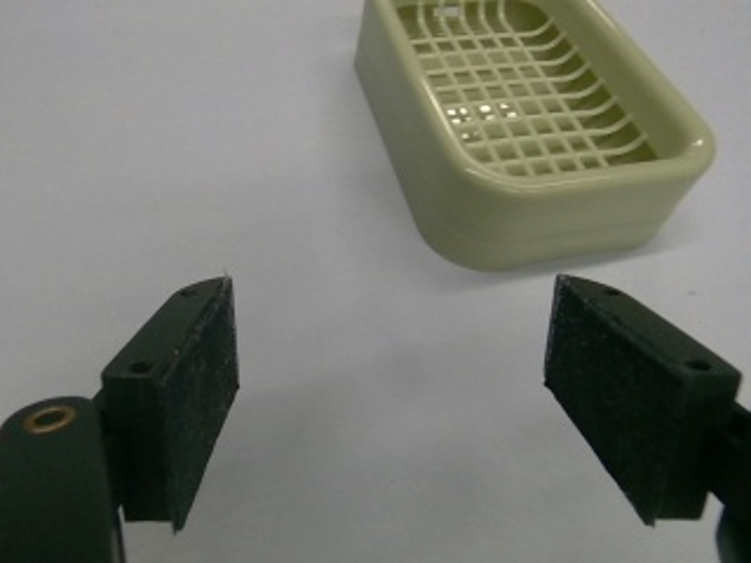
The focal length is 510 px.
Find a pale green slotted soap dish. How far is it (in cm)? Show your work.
Location: (550, 141)
Opposite edges: (383, 134), (709, 134)
Apparent size = 709 - 383 = 326 px
Real size ≈ 9.8 cm
Distance from the camera = focal length · real size / apparent size = 510 · 9.8 / 326 = 15.3 cm
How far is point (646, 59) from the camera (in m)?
0.17
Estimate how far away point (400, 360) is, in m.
0.14
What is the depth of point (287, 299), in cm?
14.7
